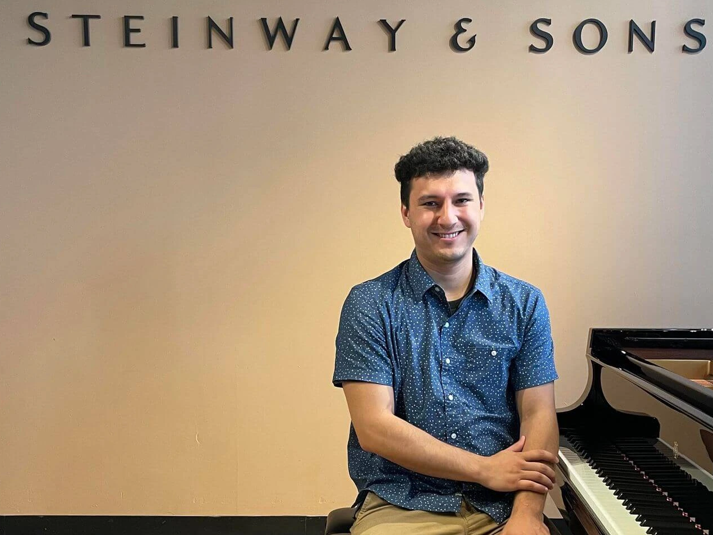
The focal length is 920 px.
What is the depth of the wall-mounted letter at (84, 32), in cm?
352.9
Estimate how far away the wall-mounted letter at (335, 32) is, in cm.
352.3
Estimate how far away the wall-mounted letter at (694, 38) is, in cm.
349.4
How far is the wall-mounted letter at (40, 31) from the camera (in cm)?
353.7
